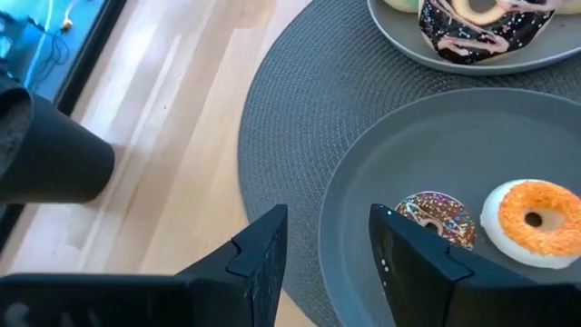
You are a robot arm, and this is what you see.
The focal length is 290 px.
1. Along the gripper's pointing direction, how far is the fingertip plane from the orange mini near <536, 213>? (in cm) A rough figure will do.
5 cm.
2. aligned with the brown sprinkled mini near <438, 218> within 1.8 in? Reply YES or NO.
NO.
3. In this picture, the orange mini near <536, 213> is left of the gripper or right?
Right.
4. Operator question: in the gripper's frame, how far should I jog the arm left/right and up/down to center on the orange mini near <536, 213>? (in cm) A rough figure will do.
13 cm right and 3 cm down.
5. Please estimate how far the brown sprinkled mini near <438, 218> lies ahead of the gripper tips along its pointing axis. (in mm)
64 mm.
